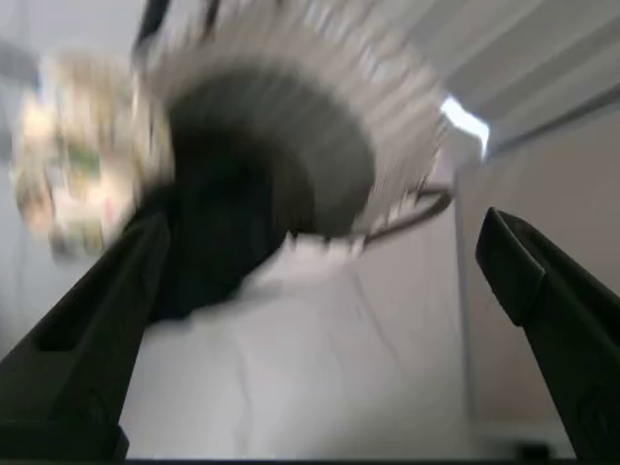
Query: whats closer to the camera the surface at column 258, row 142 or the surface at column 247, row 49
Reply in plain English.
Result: Going with the surface at column 247, row 49.
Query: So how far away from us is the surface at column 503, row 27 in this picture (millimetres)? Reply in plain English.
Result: About 1160 millimetres from the camera.
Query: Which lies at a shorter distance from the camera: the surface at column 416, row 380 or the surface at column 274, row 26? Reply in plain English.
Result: The surface at column 274, row 26 is nearer.
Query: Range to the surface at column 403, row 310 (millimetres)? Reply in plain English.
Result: Somewhere near 1082 millimetres.
